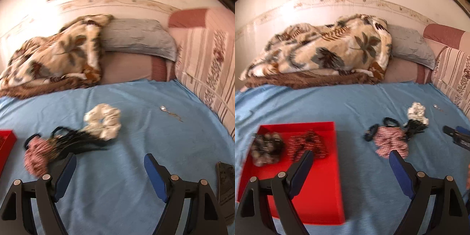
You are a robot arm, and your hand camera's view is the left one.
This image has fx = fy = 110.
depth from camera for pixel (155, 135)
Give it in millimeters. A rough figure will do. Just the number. 255
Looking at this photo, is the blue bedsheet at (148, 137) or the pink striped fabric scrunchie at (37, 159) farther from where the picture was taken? blue bedsheet
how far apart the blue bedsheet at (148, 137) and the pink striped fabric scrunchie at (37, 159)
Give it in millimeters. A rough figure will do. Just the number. 244
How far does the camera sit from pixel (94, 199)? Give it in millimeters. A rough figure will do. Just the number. 144
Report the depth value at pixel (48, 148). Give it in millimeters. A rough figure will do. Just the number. 184
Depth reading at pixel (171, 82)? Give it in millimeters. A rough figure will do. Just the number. 527
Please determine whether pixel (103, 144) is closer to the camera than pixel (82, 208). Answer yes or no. No
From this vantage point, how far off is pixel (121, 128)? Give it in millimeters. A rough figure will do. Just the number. 273
